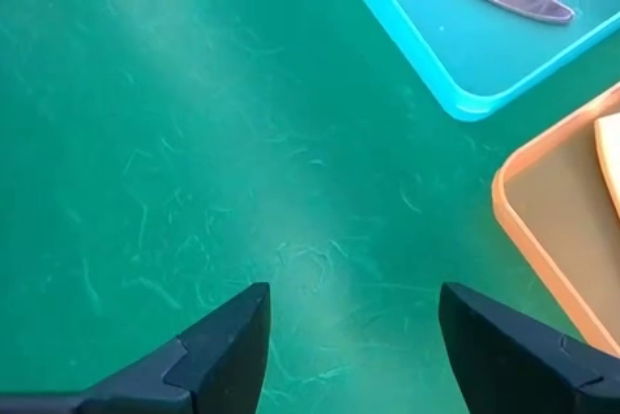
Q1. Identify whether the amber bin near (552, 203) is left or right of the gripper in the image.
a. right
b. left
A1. a

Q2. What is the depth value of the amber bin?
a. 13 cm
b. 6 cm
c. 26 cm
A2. c

